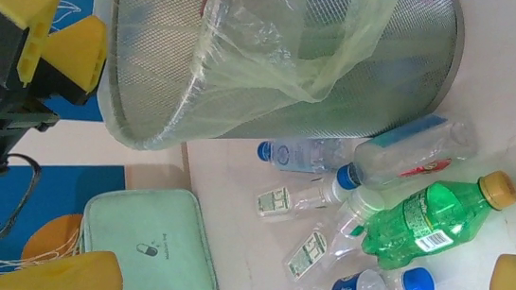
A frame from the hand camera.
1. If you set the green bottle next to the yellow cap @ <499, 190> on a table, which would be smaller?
The yellow cap.
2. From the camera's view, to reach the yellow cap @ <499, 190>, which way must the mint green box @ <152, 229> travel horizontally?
Right.
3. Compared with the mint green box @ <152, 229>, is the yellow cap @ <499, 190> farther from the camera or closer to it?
Closer.
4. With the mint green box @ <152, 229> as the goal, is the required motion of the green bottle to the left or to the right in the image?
Left.
